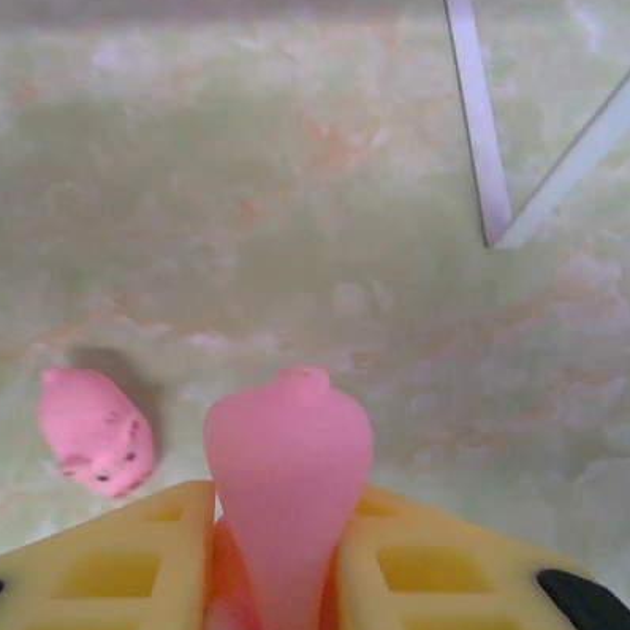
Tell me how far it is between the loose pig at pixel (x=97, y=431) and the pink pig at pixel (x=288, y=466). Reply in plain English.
In the real scene, the loose pig at pixel (x=97, y=431) and the pink pig at pixel (x=288, y=466) are separated by 5.9 in, point to point.
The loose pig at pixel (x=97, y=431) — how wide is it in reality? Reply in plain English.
The physical width of the loose pig at pixel (x=97, y=431) comes out to 1.2 in.
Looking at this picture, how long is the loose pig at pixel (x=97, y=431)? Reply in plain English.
The real-world length of the loose pig at pixel (x=97, y=431) comes to approximately 1.9 in.
